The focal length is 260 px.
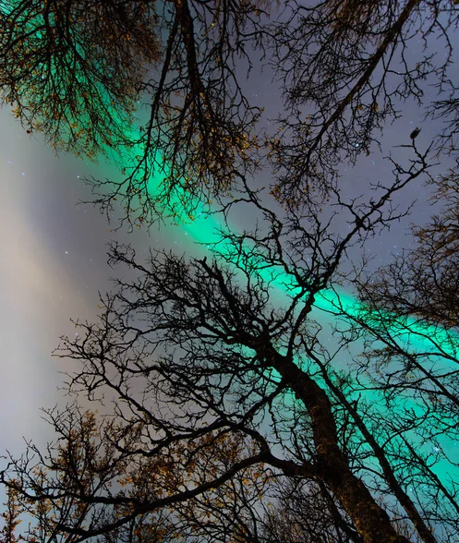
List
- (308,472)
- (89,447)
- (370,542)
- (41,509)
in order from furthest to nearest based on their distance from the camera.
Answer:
(41,509) > (89,447) > (308,472) > (370,542)

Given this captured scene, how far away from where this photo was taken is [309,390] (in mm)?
4071

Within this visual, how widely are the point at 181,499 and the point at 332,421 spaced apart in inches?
81.4

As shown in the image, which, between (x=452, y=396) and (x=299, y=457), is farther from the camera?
(x=452, y=396)

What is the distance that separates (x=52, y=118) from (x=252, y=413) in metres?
5.73

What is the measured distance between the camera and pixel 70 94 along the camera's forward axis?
445cm

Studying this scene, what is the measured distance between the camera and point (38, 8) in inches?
146

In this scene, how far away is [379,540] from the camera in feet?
7.26

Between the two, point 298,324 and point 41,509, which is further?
point 41,509

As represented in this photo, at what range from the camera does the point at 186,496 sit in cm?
288

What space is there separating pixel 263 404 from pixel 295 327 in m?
1.21

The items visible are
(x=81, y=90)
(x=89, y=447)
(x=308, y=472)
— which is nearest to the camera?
(x=308, y=472)

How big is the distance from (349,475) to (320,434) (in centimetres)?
60

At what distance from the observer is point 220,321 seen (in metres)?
5.00

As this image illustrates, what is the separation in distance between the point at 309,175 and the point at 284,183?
0.44 m

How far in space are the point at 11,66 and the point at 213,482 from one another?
612cm

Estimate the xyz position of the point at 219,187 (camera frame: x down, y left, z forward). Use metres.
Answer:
(-1.42, 0.17, 4.43)

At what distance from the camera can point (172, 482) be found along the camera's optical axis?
262 inches

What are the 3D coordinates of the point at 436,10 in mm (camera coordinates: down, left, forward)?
(-2559, -2031, 2584)

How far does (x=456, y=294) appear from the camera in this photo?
5.43m

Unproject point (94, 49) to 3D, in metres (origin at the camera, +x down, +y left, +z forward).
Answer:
(-3.88, 2.36, 4.61)

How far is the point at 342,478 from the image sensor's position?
2707mm

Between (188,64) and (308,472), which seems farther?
(188,64)
